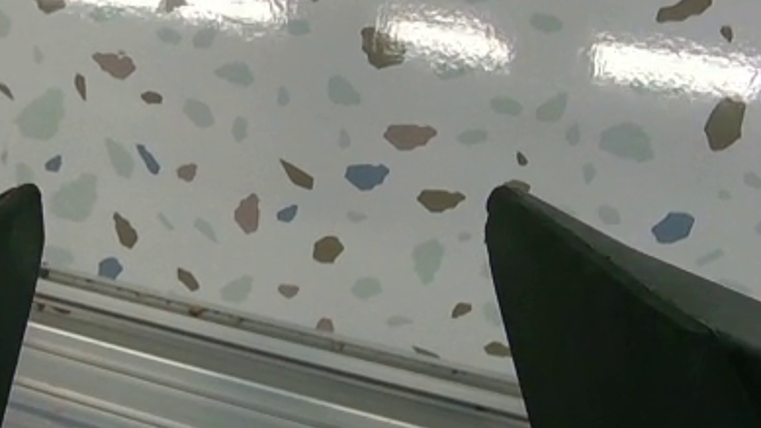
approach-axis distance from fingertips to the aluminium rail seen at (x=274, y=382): 0.059 meters
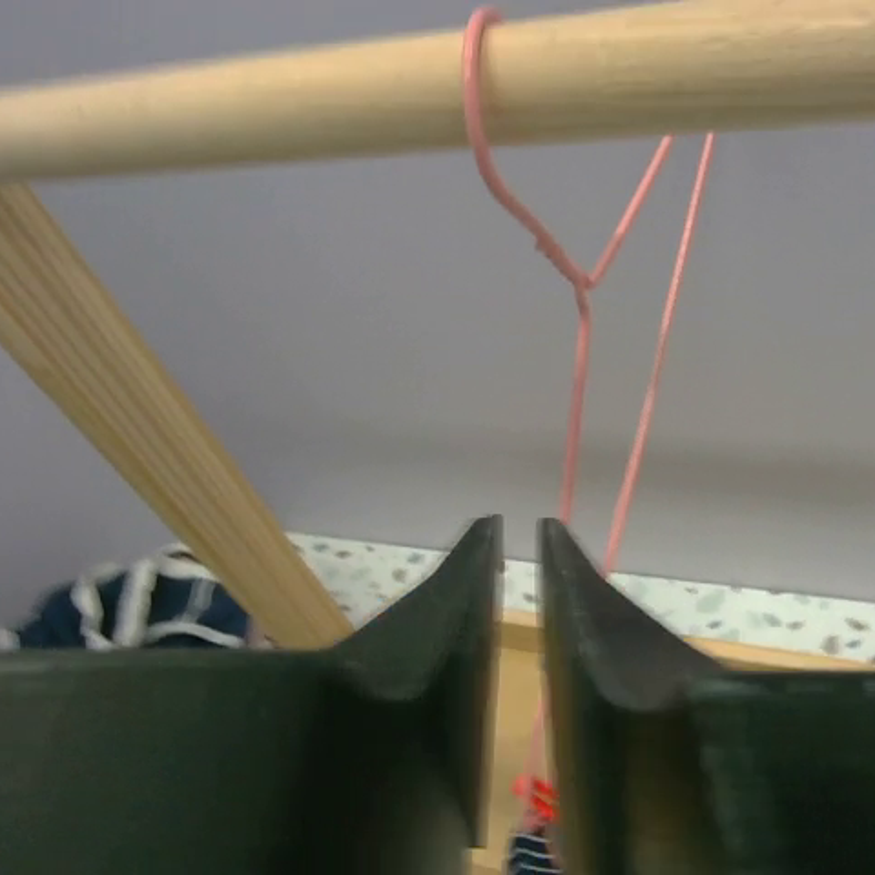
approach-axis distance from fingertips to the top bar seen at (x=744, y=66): 0.077 meters
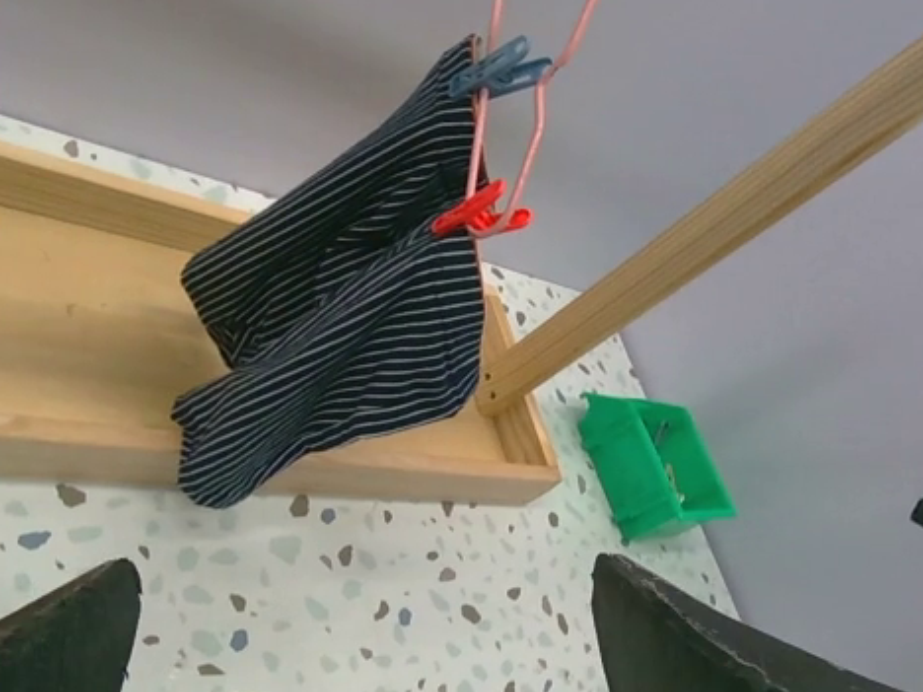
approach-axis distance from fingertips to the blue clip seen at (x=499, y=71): 0.312 meters
